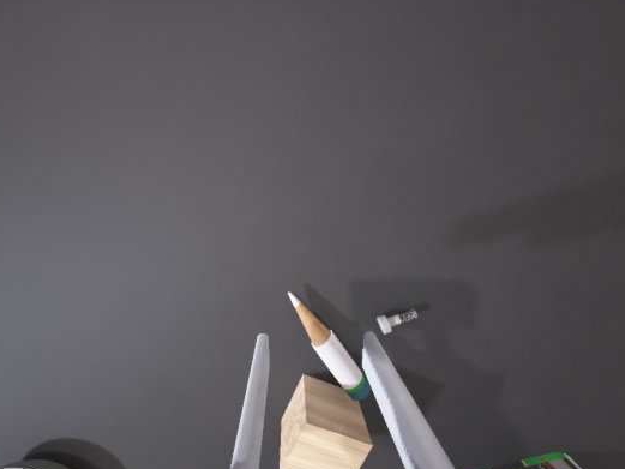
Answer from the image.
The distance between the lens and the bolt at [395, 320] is 17.4 cm.
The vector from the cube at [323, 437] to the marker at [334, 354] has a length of 4.5 cm.
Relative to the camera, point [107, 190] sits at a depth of 15.4 cm.
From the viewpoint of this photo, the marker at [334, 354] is 16.6 cm away.
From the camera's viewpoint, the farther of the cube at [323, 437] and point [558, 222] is point [558, 222].
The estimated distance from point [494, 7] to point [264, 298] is 20.5 cm.
